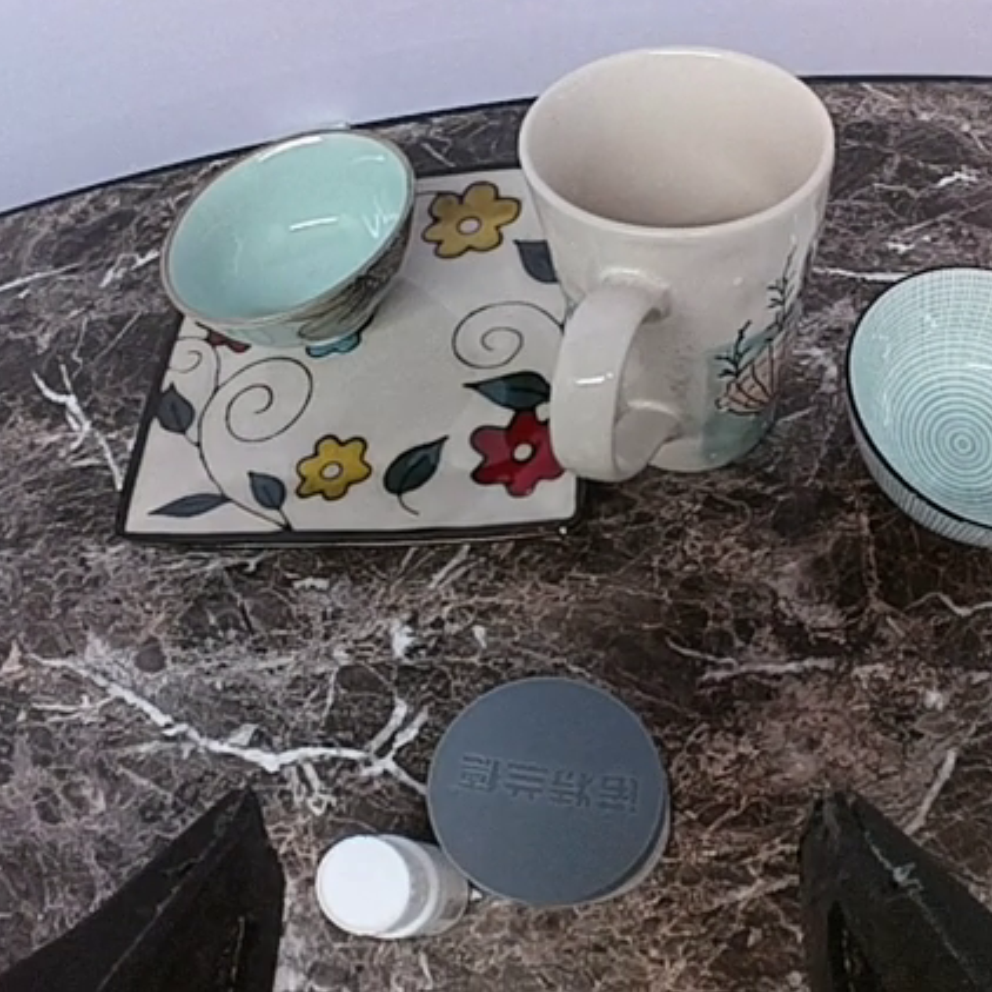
**Question:** Would pushing the small white bottle at (384, 887) toward the mug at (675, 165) send it rightward in this image?
**Answer:** yes

**Question:** To keep the mug from colliding with the small white bottle at (384, 887), which sideways direction in the image should it not be moved, right or left?
**Answer:** left

**Question:** In a coordinate system for this image where y increases upward, would the small white bottle at (384, 887) get a higher y value than the mug?
**Answer:** no

